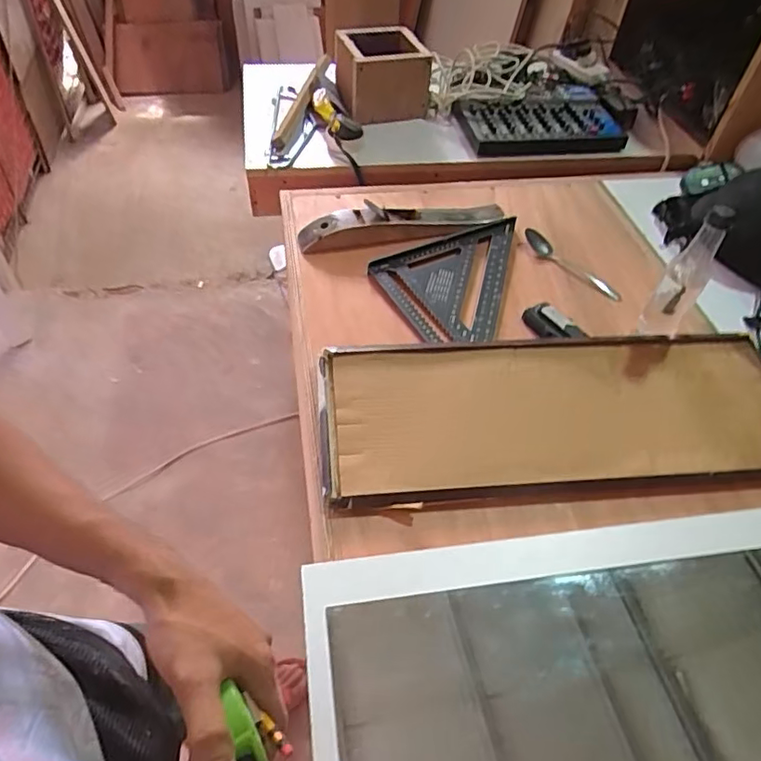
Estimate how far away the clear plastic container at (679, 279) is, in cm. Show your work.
Endpoints: (728, 207), (651, 335)
Actual size: about 20.2 cm
Size in pixels = sqrt((728 - 651)^2 + (335 - 207)^2) = 149 px
Focal length: about 560 px
Depth = focal length * actual size / size in pixels = 560 * 20.2 / 149 = 75.9 cm
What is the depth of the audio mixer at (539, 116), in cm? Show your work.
Endpoints: (459, 126), (615, 118)
Actual size: about 34.6 cm
Size in pixels = sqrt((615 - 459)^2 + (126 - 118)^2) = 156 px
Depth = focal length * actual size / size in pixels = 560 * 34.6 / 156 = 124.2 cm
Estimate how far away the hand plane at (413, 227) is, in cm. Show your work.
Endpoints: (297, 234), (499, 206)
Actual size: about 35.4 cm
Size in pixels = sqrt((499 - 297)^2 + (234 - 206)^2) = 204 px
Depth = focal length * actual size / size in pixels = 560 * 35.4 / 204 = 97.2 cm
